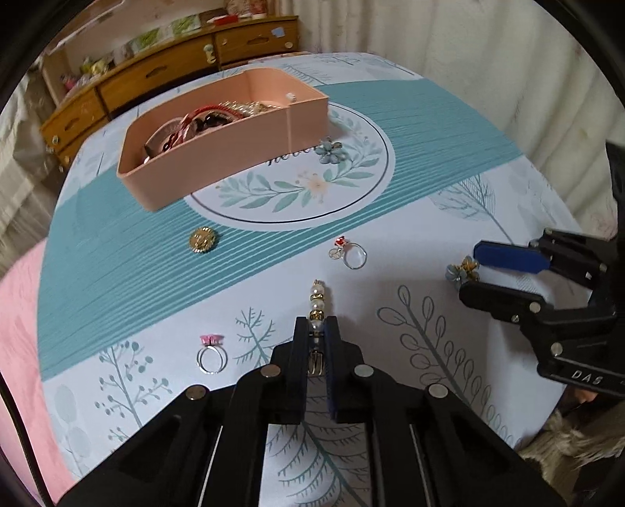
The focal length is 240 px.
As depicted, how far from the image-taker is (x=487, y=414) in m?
0.100

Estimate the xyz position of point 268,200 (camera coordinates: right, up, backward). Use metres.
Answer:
(-0.031, 0.047, -0.169)

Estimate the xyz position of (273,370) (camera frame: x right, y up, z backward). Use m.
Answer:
(-0.013, -0.038, -0.079)

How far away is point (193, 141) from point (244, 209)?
0.064 m

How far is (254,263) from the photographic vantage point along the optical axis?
0.147 m

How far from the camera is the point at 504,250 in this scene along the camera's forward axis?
0.408 ft

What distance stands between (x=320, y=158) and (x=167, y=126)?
0.169 meters

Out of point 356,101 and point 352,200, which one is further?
point 356,101

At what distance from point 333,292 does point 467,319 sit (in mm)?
92

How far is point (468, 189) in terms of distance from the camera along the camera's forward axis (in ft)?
0.594

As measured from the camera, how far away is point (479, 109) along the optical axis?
12.61 inches

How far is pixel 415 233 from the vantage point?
15.8 centimetres

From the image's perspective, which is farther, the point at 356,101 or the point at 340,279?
the point at 356,101

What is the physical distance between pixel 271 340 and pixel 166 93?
468 mm

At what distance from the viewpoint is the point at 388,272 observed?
144 millimetres

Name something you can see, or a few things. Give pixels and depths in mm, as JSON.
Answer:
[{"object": "pink box", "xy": [219, 164], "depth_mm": 167}, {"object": "blue flower brooch", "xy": [331, 151], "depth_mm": 181}, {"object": "pink bow", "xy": [211, 357], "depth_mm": 121}, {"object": "gold round brooch", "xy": [202, 239], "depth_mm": 148}, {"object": "red stone", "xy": [351, 254], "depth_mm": 150}]

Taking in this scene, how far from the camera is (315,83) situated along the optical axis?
27.3 cm
